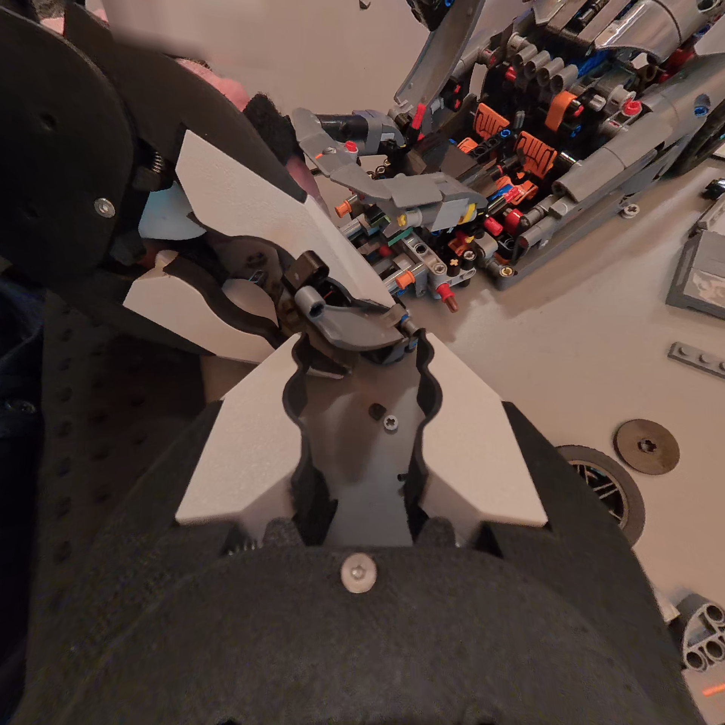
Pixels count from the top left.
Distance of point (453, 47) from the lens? About 15.7 cm.
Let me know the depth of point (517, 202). Approximately 15.8 cm.
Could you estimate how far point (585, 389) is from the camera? Approximately 15.0 cm.
